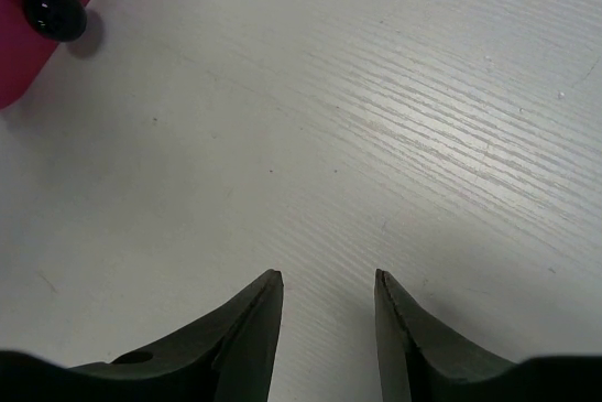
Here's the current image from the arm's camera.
Is the round black knob at pixel <53, 9> at a distance of less than 100mm from the tips of the gripper fingers?
Answer: No
